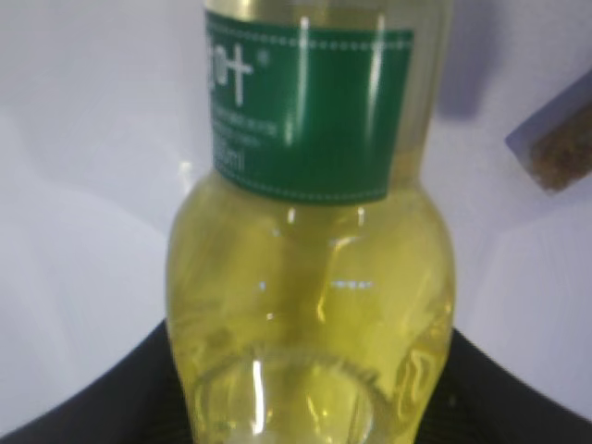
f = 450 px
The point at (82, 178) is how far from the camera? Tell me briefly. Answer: 0.14 m.
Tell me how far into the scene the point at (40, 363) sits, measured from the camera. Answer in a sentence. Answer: It's 0.18 m away.
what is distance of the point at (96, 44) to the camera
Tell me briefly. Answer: 0.12 m.
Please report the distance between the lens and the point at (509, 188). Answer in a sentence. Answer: Its depth is about 0.13 m.
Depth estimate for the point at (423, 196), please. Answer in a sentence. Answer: It's about 0.14 m away.
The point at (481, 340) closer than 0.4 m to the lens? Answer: yes
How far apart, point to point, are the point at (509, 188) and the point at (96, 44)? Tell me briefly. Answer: About 0.12 m, straight-line.
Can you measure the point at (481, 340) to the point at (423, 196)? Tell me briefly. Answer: 0.07 m or so.
